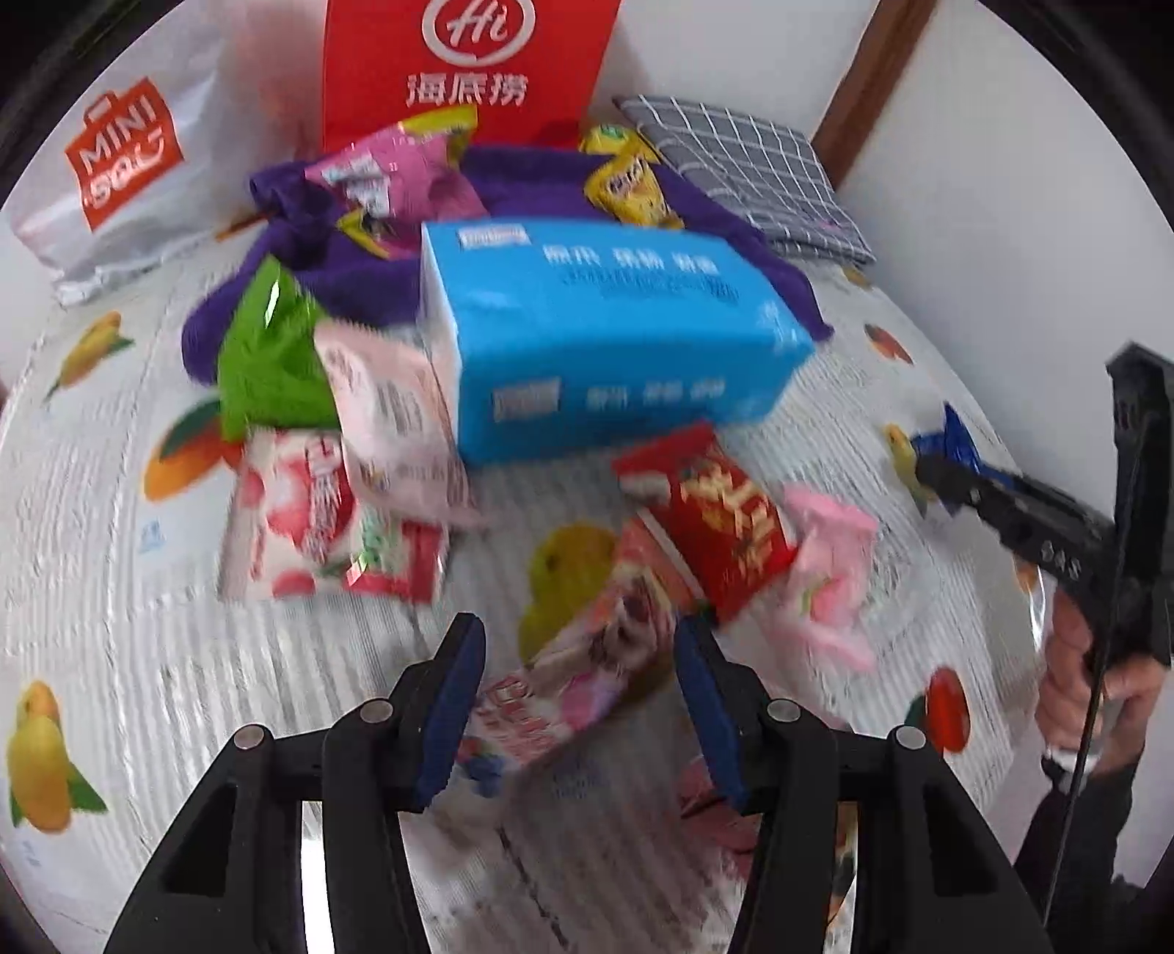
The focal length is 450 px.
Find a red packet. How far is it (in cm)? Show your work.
Location: (723, 525)
Edges: (657, 439), (763, 586)
Size in the image = √((763 - 657)² + (586 - 439)²) = 181 px
Actual size ≈ 6.5 cm
Depth = focal length × actual size / size in the image = 450 × 6.5 / 181 = 16.2 cm
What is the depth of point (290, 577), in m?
0.110
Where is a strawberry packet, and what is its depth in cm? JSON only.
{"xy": [299, 534], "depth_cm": 11.6}
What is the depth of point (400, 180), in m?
0.172
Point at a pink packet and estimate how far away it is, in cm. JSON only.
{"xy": [405, 468], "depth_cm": 12.5}
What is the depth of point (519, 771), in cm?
11.0
